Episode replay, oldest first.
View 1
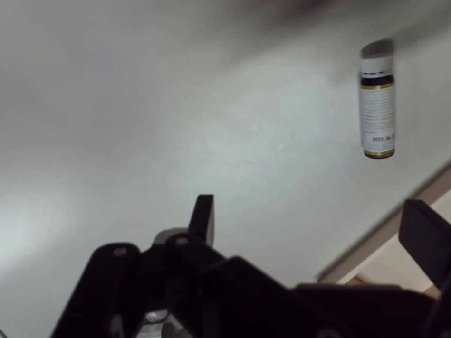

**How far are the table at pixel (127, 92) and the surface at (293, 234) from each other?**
It comes to 205 mm.

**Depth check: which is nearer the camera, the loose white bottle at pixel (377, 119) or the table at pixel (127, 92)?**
It's the loose white bottle.

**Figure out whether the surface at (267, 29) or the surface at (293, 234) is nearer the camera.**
That's the surface at (267, 29).

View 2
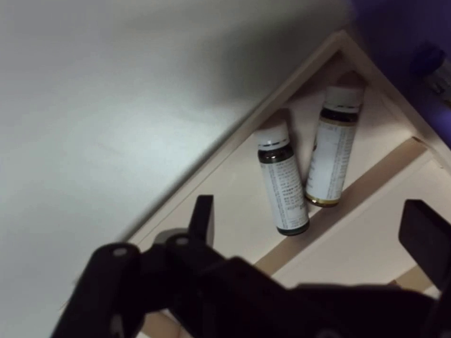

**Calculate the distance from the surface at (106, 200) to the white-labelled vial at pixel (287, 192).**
Approximately 135 mm.

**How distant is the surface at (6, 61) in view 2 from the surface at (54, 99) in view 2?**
That's roughly 36 mm.

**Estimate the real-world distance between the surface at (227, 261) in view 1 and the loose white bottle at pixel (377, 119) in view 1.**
I get 215 mm.

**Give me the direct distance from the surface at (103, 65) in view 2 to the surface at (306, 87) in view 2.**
Close to 130 mm.

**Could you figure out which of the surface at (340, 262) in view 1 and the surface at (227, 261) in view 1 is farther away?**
The surface at (340, 262) in view 1 is the farther one.

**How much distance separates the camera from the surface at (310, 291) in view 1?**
The camera is 93 mm from the surface at (310, 291) in view 1.

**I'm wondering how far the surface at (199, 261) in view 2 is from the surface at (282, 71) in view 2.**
About 154 mm.

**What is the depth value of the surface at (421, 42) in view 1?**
That's 252 mm.

